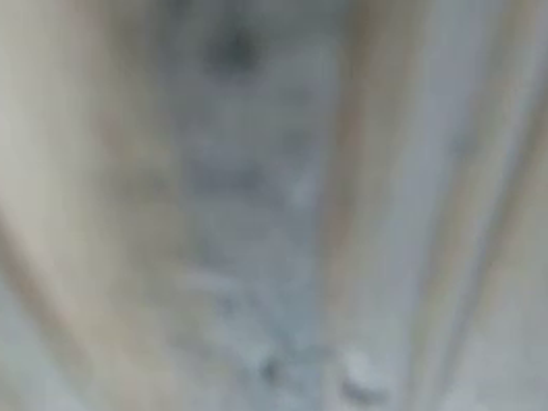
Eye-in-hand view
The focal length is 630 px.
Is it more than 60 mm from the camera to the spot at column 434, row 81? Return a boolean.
False
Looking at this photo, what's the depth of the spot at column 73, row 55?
About 48 mm.
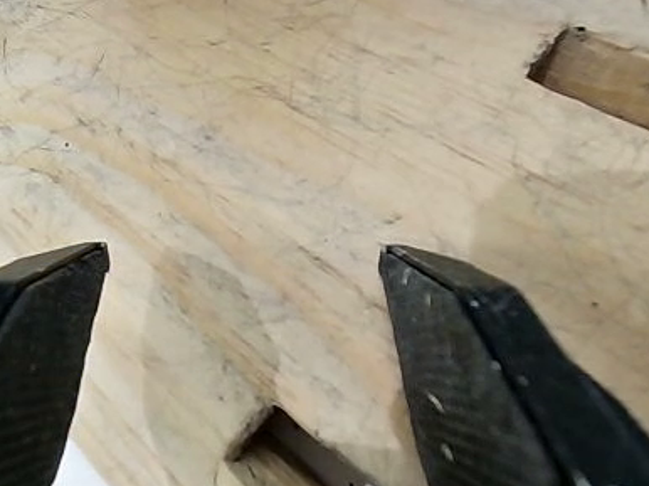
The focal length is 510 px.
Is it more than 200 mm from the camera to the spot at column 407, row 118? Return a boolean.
False
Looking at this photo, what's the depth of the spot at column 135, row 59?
About 132 mm.
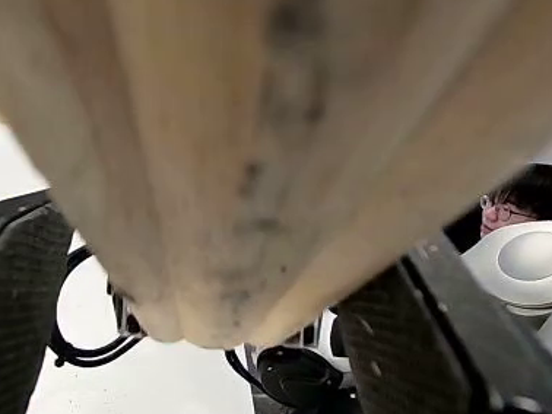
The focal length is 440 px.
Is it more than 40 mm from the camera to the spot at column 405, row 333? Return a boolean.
True
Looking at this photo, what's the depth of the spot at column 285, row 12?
About 36 mm.
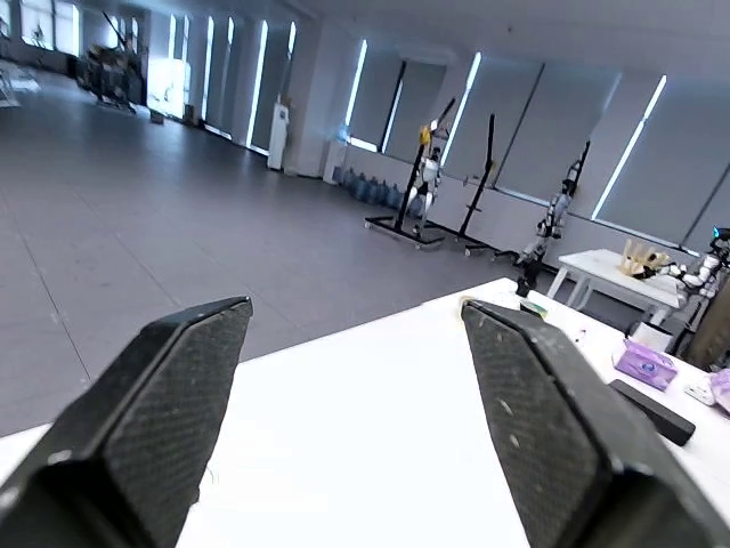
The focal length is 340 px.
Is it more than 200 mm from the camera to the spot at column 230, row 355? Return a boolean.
False
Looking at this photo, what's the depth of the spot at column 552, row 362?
About 63 mm.
